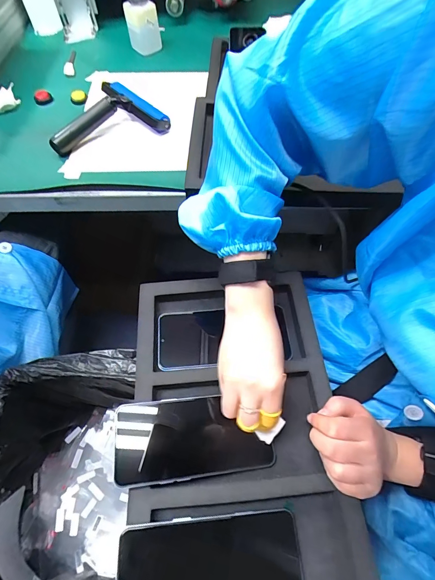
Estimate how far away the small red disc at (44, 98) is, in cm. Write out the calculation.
Opposite edges: (33, 98), (53, 98)
Real size ≈ 3.7 cm
Size in pixels = 53 - 33 = 20 px
Focal length ≈ 310 px
Distance = focal length × real size / size in pixels = 310 × 3.7 / 20 = 57.4 cm
